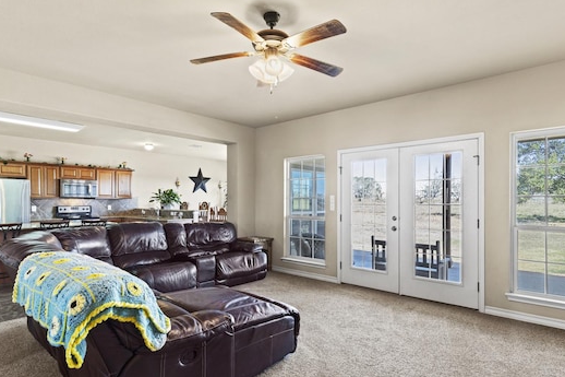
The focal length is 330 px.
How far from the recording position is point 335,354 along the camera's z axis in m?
2.70

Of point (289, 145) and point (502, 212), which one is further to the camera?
point (289, 145)

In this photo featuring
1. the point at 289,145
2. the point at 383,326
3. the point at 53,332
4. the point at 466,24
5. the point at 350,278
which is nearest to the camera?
the point at 53,332

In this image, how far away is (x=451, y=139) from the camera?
4124 mm

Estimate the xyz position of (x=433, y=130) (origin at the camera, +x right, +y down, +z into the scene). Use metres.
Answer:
(1.96, -0.74, 4.28)

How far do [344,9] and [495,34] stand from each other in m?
1.41

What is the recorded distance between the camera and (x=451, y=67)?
3574mm

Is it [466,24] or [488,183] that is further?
[488,183]

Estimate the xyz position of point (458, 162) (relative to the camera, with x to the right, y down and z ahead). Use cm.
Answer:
(219, -32, 410)

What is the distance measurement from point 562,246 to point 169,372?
155 inches

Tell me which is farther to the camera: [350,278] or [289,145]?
[289,145]

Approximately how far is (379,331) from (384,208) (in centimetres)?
198

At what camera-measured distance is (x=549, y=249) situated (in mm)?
3470

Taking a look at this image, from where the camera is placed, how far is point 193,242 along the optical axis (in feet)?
16.9

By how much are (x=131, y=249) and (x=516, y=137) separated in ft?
16.2

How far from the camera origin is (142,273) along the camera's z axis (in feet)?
12.9

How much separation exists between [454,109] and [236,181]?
3.78m

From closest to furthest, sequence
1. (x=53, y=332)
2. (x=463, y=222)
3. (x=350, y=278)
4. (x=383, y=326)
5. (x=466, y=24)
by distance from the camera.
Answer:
(x=53, y=332), (x=466, y=24), (x=383, y=326), (x=463, y=222), (x=350, y=278)

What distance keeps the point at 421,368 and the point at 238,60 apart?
129 inches

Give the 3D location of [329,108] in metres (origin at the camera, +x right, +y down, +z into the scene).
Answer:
(0.74, -1.24, 5.20)

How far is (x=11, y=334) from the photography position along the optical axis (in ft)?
10.1

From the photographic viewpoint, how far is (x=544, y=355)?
8.87 feet

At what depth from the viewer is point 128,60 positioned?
3.46 m
